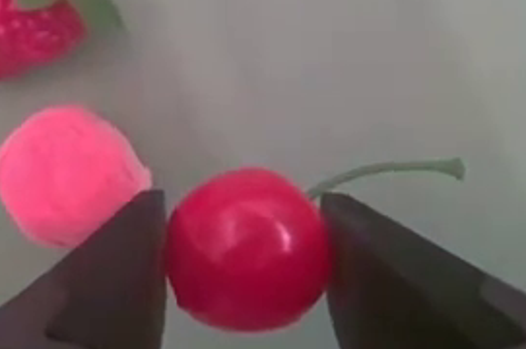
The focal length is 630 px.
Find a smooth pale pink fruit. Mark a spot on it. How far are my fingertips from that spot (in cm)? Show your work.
Where the fingertips would meet: at (236, 238), depth ~ 10.9 cm
Smooth pale pink fruit: at (65, 173), depth ~ 12.3 cm
Forward = object depth - fingertip depth = 12.3 - 10.9 = 1.4 cm
Right of the fingertips ~ -3.2 cm
Down from the fingertips ~ -1.0 cm
Straight-line distance = sqrt(forward**2 + right**2 + down**2) = sqrt(1.4**2 + (-3.2)**2 + (-1.0)**2) = 3.6 cm
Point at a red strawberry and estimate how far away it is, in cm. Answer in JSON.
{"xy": [4, 6], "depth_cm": 12.5}
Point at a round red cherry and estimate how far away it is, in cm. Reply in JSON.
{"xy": [249, 249], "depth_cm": 9.6}
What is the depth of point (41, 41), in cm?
13.0
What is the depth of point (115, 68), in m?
0.150
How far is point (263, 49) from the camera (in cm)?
14.8
